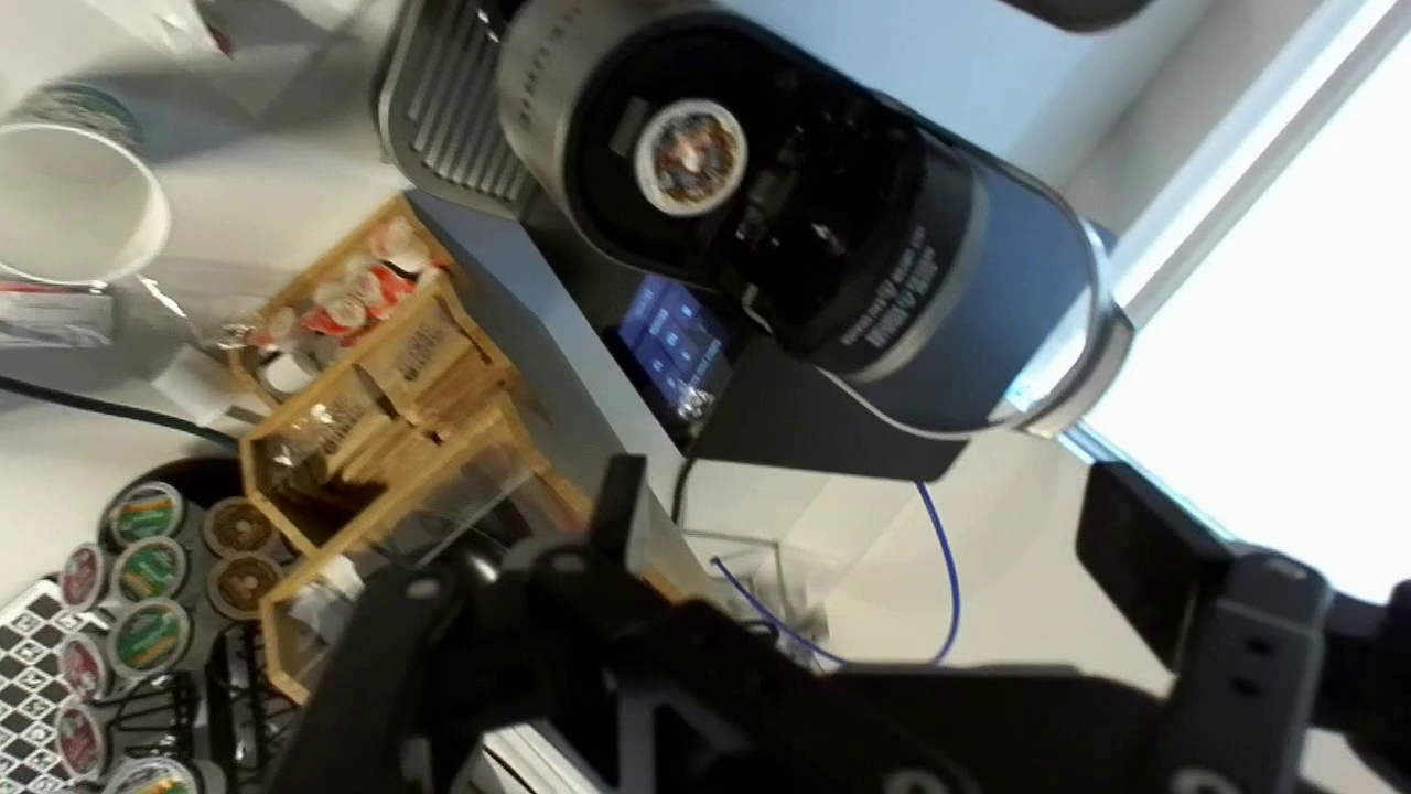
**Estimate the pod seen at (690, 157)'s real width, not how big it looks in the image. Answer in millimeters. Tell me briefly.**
For the pod seen at (690, 157), the width is 51 mm.

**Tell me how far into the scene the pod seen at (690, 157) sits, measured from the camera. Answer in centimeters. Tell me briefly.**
The camera is separated from the pod seen at (690, 157) by 34.6 cm.

